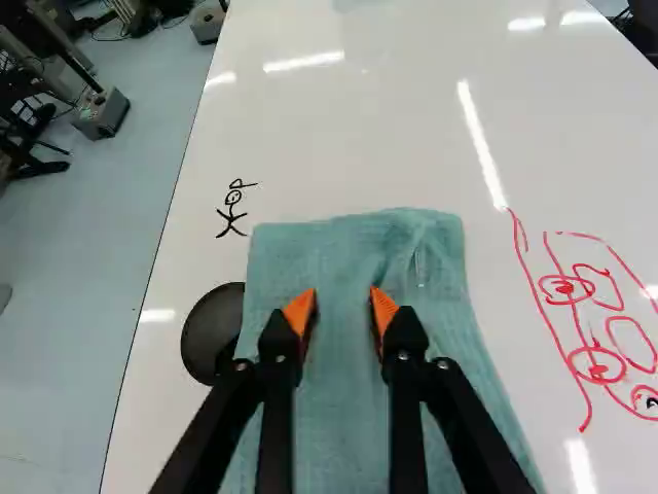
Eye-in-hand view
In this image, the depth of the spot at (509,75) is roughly 28.1 centimeters.
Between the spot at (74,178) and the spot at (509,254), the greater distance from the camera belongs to the spot at (74,178).
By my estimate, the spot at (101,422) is 94.3 centimeters from the camera.
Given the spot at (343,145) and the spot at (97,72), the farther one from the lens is the spot at (97,72).
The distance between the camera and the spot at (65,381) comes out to 103.3 centimeters.
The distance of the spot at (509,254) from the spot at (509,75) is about 23.6 centimeters.
